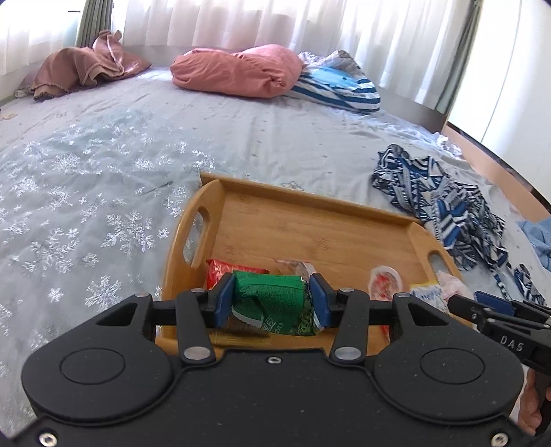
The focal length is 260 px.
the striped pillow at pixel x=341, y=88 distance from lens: 105.5 centimetres.
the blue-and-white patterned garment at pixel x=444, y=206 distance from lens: 40.6 centimetres.
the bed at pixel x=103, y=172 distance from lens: 31.4 centimetres.
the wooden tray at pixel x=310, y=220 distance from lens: 35.4 centimetres.
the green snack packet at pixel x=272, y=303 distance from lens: 13.3 centimetres.
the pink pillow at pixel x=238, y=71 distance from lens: 81.6 centimetres.
